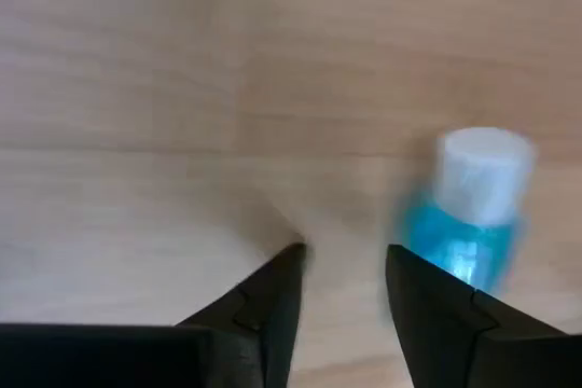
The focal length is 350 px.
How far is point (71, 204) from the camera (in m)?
0.079
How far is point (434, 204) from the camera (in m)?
0.108
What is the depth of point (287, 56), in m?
0.077
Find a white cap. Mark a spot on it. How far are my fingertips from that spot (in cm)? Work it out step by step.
Where the fingertips would meet: at (342, 258), depth ~ 11.0 cm
White cap: at (485, 156), depth ~ 9.7 cm
Ahead = object depth - fingertip depth = 9.7 - 11.0 = -1.3 cm
Right of the fingertips ~ 3.9 cm
Down from the fingertips ~ -3.0 cm
Distance = sqrt(ahead**2 + right**2 + down**2) = sqrt((-1.3)**2 + 3.9**2 + (-3.0)**2) = 5.1 cm
